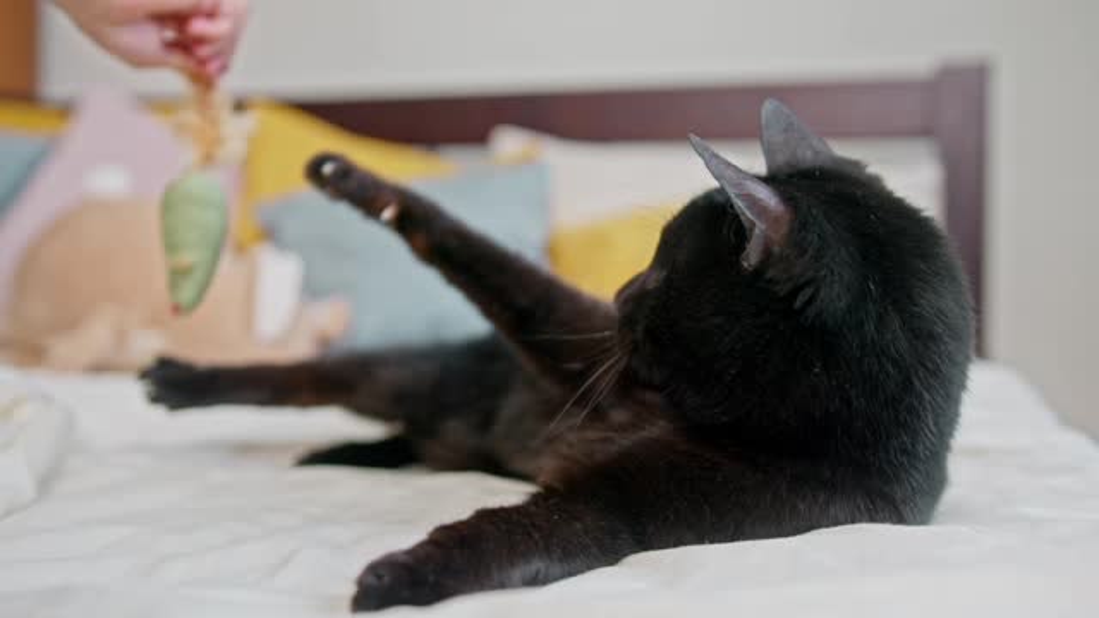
Prompt: What's the grasp width for the green fabric toy at [193, 236] in m? Leave out the unit.
Response: 0.05

Prompt: How far back from the lens is the white pillow at [684, 174] in m? Leave out the unit.
Response: 2.09

Prompt: Along the viewing direction, how far away is the green fabric toy at [193, 236] in m? Leave out the unit.
Response: 1.36

